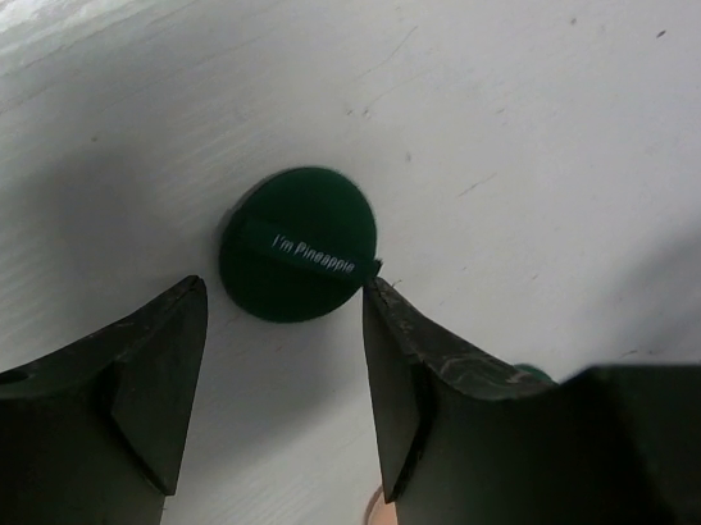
- width of the green disc located at (297,254)?
- A grasp on the green disc located at (297,254) requires a jaw opening of about 5 cm.
